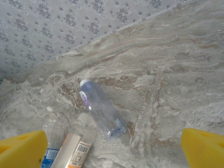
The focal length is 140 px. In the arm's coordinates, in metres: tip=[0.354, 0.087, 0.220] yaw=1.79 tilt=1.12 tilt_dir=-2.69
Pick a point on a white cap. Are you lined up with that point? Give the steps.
White cap: at (84, 82)
Where the gripper would land if lowered straight down: (164, 162)
Gap right in the image: about -0.162 m
Gap up in the image: about 0.201 m
Image right, in the arm's axes = (cos(yaw), sin(yaw)) = (cos(1.79), sin(1.79)) = (-0.217, 0.976)
Image up, in the arm's axes = (-sin(yaw), cos(yaw)) = (-0.976, -0.217)
Move = gap right * image right + gap up * image up = -0.162 * (-0.217, 0.976) + 0.201 * (-0.976, -0.217) = (-0.161, -0.202) m
New position = tip + move = (0.354, 0.087) + (-0.161, -0.202) = (0.193, -0.115) m
Length of the move = sqrt((-0.161)^2 + (-0.202)^2) = 0.258 m
Lined up (within 0.02 m)? 0.258 >= 0.02, so no
